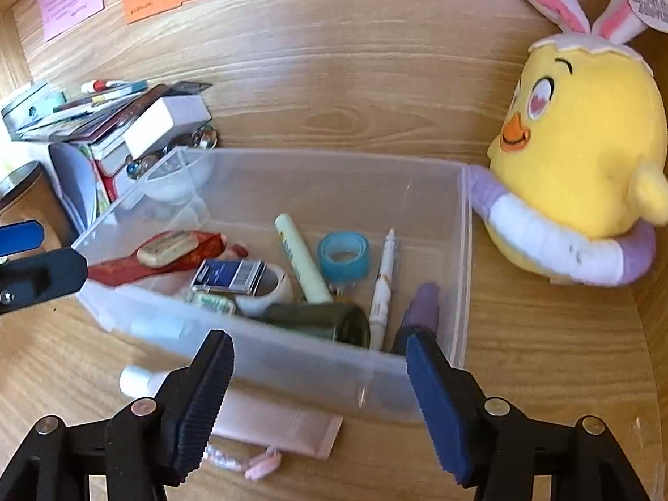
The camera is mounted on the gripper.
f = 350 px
Q1. Moving the yellow chick plush away from the photo's centre by pulling: which side is the puller on, left or right?
A1. right

Q2. If I stand where the camera is, which way do I move my hand to go from the yellow chick plush to the dark green bottle at pixel x=324, y=321, left or right?
A2. left

Q3. If a depth map placed the tape roll at the distance where the pink-white tube really is, would the mapped distance for the tape roll be too high or too low?
A3. too low

Q4. To shove the blue card box at pixel x=231, y=276 toward the middle of the image, which side of it do you press on, right or left?
A4. left

